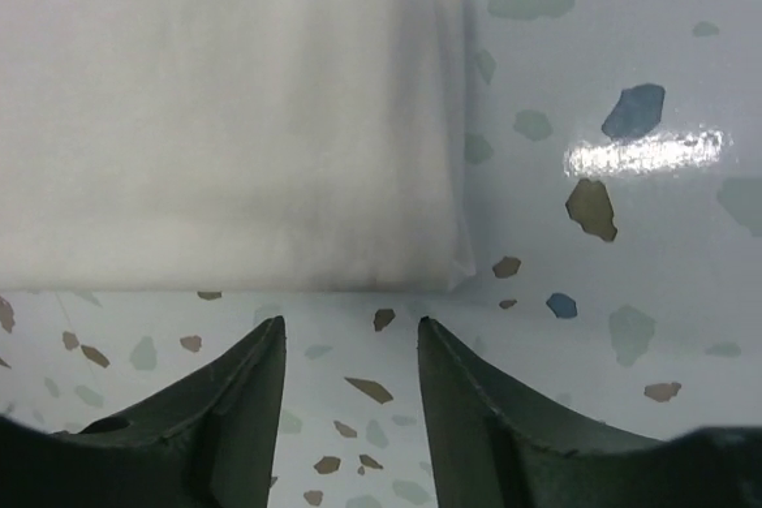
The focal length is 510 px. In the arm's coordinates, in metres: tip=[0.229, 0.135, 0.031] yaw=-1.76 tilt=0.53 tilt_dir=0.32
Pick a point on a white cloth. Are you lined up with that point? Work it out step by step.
White cloth: at (181, 117)
Spot straight below the gripper: (369, 296)
Gap right in the picture ≈ -0.060 m
Gap up in the picture ≈ 0.056 m
Picture right, in the arm's axes = (cos(yaw), sin(yaw)) = (cos(-1.76), sin(-1.76)) = (-0.188, -0.982)
Picture up, in the arm's axes = (-sin(yaw), cos(yaw)) = (0.982, -0.188)
Move = gap right × picture right + gap up × picture up = -0.060 × (-0.188, -0.982) + 0.056 × (0.982, -0.188) = (0.066, 0.048) m
New position = tip + move = (0.229, 0.135) + (0.066, 0.048) = (0.295, 0.183) m
Length of the move = √(0.066² + 0.048²) = 0.082 m
Lined up (within 0.02 m)? 0.082 ≥ 0.02, so no
